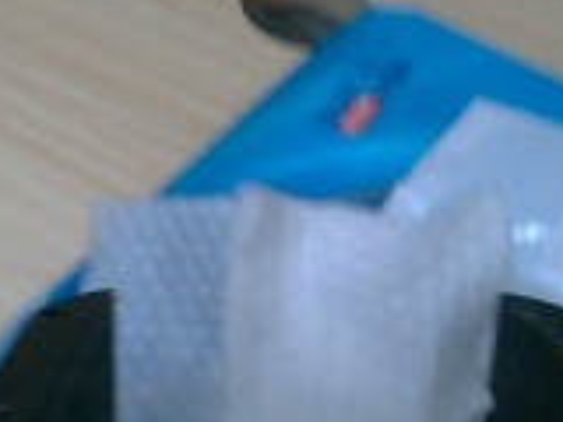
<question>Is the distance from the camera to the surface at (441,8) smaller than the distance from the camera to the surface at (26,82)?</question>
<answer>no</answer>
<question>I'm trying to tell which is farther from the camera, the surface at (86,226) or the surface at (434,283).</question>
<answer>surface at (86,226)</answer>
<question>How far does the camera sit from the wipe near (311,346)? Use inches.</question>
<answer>3.6</answer>
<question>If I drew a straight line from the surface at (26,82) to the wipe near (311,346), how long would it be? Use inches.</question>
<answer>7.3</answer>
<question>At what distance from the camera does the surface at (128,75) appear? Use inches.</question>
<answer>10.1</answer>
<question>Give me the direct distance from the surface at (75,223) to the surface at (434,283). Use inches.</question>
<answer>5.6</answer>
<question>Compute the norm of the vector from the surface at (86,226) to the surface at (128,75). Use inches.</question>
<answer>2.5</answer>
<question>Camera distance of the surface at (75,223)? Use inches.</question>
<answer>8.5</answer>
